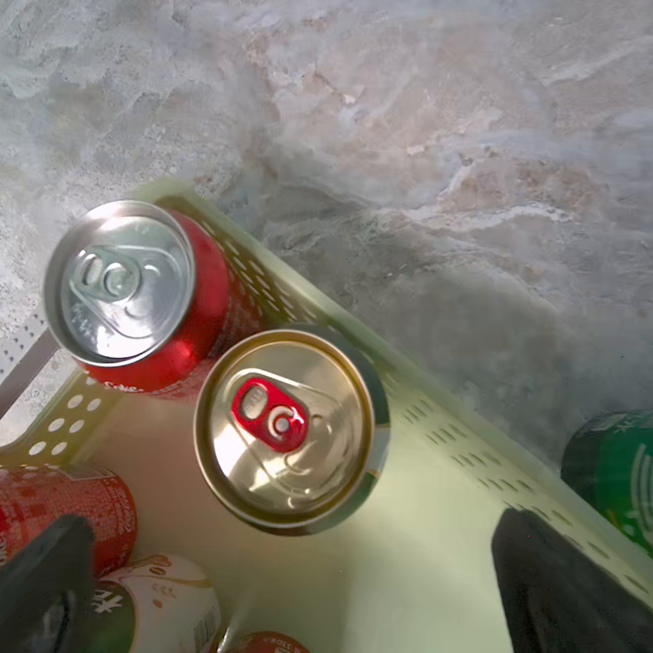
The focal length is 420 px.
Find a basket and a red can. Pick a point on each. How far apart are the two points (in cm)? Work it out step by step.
Basket: at (380, 591), depth: about 20.8 cm
Red can: at (151, 308), depth: about 13.9 cm
Difference in the image plane: about 15.3 cm
Depth difference = 20.8 - 13.9 = 6.9 cm
Total distance = sqrt(difference in the image plane^2 + depth difference^2) = sqrt(15.3^2 + 6.9^2) = 16.8 cm
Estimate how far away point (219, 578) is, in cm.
22.0
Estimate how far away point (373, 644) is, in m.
0.203
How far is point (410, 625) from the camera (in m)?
0.203
